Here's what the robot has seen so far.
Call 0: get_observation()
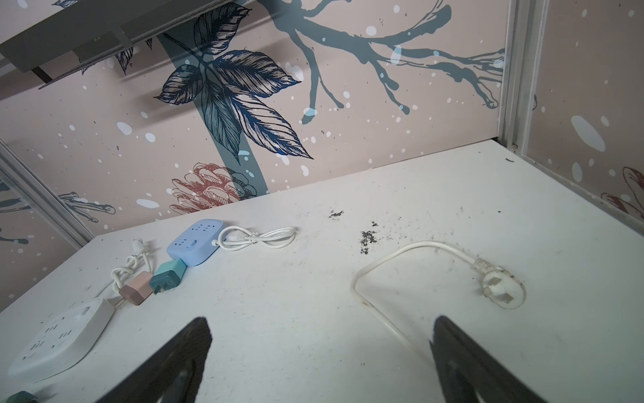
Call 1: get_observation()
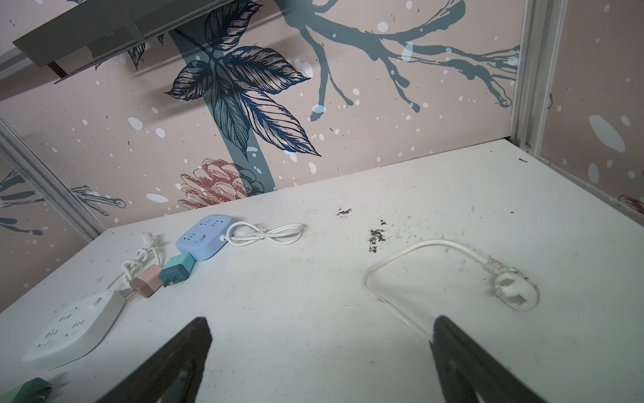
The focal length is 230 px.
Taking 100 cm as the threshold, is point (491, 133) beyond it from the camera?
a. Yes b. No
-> b
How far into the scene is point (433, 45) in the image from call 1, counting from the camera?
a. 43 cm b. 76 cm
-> a
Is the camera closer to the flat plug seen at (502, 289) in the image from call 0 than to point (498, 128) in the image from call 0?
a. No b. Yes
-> b
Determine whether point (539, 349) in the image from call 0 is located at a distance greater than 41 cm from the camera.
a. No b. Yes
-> a
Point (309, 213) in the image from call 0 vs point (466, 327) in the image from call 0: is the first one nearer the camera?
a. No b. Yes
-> a
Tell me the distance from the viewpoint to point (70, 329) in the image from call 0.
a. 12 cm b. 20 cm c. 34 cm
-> c
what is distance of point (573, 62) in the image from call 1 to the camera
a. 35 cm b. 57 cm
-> a
